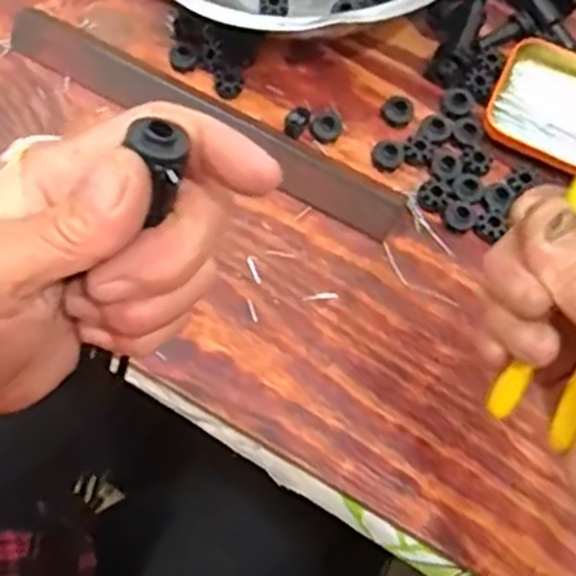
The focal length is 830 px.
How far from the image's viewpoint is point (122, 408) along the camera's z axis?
0.85 meters

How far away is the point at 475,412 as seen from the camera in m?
0.47

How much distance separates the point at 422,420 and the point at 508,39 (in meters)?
0.26

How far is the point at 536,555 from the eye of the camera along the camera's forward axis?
452mm

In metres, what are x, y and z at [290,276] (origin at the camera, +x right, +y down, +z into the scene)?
(0.001, -0.007, 0.487)

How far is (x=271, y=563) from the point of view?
25.40 inches

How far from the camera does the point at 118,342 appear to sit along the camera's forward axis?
0.27 metres

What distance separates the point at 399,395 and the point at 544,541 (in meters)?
0.10

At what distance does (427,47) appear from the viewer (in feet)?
1.83

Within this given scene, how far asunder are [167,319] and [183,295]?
0.01 m

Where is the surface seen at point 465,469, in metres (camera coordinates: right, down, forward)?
(0.093, 0.096, 0.459)

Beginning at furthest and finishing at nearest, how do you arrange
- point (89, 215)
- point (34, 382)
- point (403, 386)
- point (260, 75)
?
point (260, 75)
point (403, 386)
point (34, 382)
point (89, 215)

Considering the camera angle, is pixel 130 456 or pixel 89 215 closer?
pixel 89 215

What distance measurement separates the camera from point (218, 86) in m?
0.52

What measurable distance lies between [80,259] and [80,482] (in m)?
0.65

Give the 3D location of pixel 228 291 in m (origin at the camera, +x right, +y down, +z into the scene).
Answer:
(-0.035, 0.002, 0.474)

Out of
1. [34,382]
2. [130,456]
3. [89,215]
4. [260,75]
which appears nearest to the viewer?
[89,215]

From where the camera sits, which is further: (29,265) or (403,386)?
(403,386)

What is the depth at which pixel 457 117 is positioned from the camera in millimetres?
529

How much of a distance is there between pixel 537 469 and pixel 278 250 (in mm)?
184

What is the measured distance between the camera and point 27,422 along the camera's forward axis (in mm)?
840
